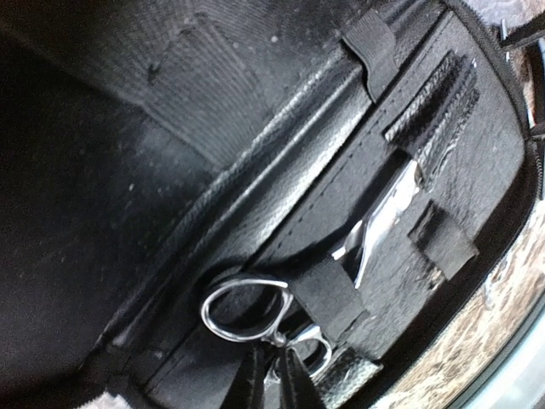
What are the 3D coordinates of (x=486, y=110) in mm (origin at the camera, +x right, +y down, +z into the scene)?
(99, -42, 99)

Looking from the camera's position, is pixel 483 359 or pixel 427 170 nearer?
pixel 427 170

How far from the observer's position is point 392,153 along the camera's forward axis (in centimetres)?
9.2

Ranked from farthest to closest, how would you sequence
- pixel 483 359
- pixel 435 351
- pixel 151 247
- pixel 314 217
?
pixel 483 359 > pixel 435 351 > pixel 314 217 > pixel 151 247

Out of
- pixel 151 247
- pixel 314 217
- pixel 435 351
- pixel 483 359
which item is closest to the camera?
pixel 151 247

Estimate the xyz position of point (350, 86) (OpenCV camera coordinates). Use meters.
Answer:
(0.026, -0.036, 0.081)

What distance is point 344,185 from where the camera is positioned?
9.0 cm

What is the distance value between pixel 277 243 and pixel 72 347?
7.1 cm

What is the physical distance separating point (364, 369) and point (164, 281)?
0.288 feet

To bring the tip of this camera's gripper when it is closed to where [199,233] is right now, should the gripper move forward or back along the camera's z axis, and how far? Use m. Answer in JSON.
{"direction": "back", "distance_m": 0.018}

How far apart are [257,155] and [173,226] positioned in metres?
0.03

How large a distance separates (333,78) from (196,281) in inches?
2.77

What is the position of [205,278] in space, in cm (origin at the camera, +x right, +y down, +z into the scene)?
(-1.7, 2.1, 8.0)

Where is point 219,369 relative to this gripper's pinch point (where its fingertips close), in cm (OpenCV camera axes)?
(-1.9, 0.5, 0.0)

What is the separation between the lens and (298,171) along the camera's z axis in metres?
0.08

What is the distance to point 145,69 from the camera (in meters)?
0.06

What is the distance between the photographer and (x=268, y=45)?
2.73 inches

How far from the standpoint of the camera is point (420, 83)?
8.9 cm

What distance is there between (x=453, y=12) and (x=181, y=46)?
0.11 meters

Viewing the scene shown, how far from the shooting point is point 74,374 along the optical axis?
71 millimetres

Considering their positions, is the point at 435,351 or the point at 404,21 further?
the point at 435,351

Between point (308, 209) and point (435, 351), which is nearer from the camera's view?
point (308, 209)

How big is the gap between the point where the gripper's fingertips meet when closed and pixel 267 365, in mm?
3

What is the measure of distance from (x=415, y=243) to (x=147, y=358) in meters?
0.10

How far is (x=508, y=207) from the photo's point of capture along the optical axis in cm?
10.7

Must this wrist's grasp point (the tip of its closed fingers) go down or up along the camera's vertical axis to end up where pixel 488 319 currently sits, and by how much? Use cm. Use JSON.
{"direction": "down", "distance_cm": 2.6}

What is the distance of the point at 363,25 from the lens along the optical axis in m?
0.07
